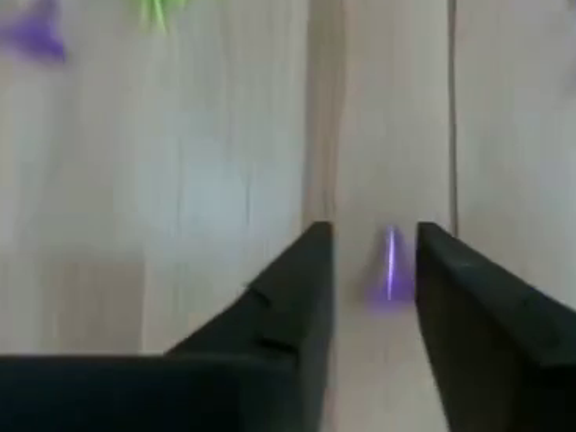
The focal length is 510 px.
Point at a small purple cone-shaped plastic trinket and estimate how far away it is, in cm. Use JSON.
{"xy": [393, 294], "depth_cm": 14.6}
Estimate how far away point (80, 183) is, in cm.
14.4
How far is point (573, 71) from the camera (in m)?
0.158
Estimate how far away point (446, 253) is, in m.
0.089
